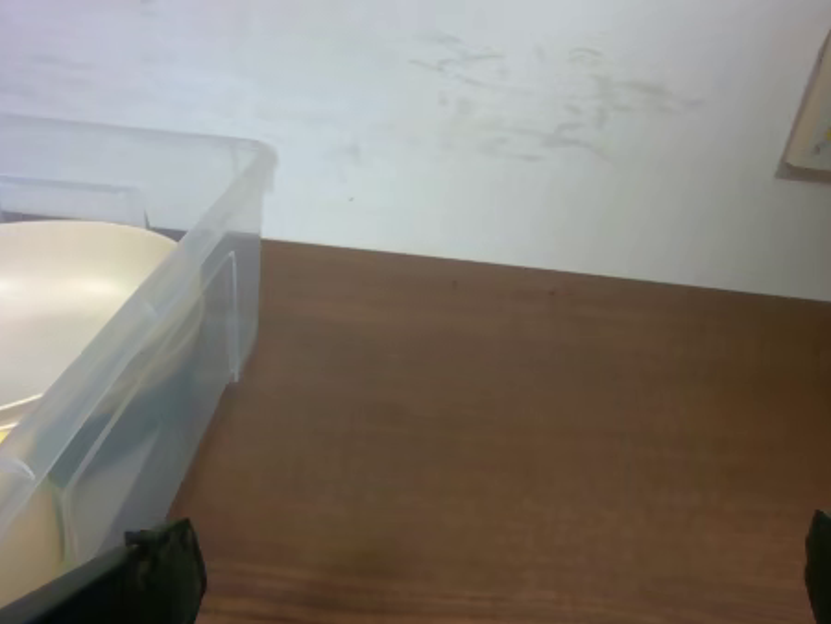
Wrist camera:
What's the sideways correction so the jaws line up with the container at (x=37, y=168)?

Left by 0.300 m.

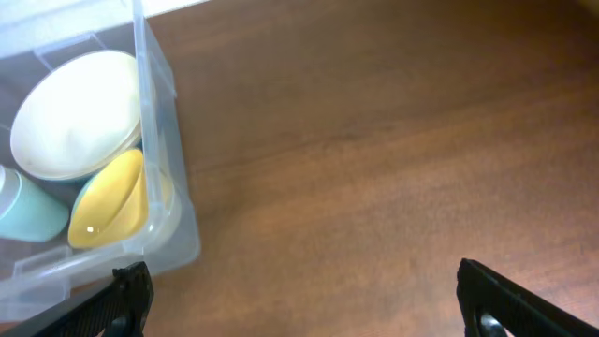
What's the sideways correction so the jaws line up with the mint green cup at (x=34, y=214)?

Left by 0.308 m.

